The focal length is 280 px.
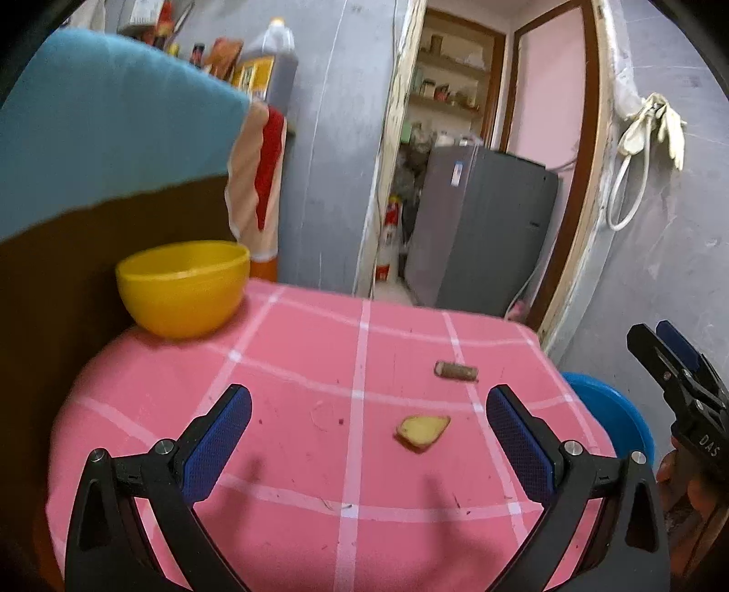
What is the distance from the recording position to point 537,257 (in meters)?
1.14

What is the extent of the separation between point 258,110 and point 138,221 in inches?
9.22

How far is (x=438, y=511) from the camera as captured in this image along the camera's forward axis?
129 millimetres

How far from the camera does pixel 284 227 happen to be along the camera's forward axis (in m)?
0.67

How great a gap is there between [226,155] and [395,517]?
16.02 inches

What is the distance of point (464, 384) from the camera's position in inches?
9.81

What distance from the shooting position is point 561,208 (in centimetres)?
98.7

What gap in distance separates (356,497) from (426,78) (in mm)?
2220

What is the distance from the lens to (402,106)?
1.800ft

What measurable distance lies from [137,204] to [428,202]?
1337 millimetres

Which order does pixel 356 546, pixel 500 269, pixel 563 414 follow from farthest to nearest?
pixel 500 269 → pixel 563 414 → pixel 356 546

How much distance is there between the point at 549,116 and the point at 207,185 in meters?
1.63

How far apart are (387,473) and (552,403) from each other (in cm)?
18.1

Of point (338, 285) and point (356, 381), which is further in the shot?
point (338, 285)

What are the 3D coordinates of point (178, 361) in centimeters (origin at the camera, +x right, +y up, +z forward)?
(-14.8, -4.3, 18.2)

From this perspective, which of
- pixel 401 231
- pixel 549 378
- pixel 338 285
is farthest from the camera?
pixel 401 231

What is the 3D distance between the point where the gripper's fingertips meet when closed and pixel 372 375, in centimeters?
11.4

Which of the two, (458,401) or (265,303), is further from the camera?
(265,303)

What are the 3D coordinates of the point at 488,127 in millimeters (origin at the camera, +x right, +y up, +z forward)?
(855, 1255, 1520)

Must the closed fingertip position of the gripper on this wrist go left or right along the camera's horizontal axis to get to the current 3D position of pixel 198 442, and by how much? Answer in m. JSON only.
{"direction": "left", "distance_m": 0.050}

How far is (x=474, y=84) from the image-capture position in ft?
4.86

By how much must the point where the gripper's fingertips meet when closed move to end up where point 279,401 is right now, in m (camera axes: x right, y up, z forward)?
(-0.062, -0.034, 0.058)

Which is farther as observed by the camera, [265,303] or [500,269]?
[500,269]

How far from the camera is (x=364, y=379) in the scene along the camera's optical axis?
0.24 meters

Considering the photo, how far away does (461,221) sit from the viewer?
1.04m

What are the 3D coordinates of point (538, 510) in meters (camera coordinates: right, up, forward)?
(0.116, -0.137, 0.122)

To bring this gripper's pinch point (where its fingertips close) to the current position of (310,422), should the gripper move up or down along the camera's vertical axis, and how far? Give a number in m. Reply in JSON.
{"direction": "down", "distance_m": 0.046}
